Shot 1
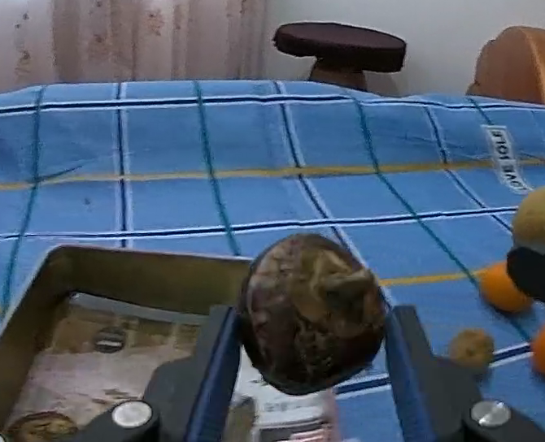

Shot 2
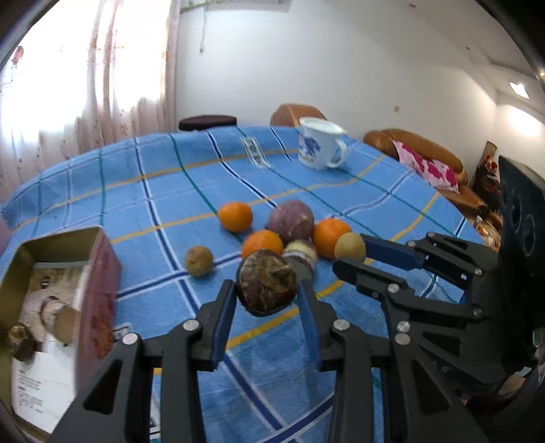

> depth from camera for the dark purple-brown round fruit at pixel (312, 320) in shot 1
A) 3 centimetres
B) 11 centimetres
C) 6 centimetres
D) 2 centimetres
B)
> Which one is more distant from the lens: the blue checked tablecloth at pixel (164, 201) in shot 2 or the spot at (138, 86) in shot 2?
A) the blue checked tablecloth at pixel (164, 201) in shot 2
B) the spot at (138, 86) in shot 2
B)
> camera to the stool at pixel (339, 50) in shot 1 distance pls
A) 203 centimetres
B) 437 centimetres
A)
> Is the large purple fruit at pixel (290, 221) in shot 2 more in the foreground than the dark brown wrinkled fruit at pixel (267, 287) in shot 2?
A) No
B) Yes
A)
